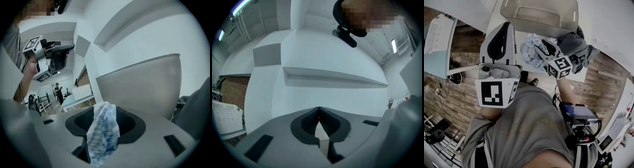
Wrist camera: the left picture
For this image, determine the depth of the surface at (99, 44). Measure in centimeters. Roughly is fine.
Depth: 57 centimeters.
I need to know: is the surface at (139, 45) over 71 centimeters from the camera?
No
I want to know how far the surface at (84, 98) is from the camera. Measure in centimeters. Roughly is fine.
About 85 centimeters.
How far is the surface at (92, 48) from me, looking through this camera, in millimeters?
Roughly 517 millimeters from the viewpoint.
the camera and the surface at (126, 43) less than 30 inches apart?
Yes
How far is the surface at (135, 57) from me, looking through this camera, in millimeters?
Close to 361 millimeters.
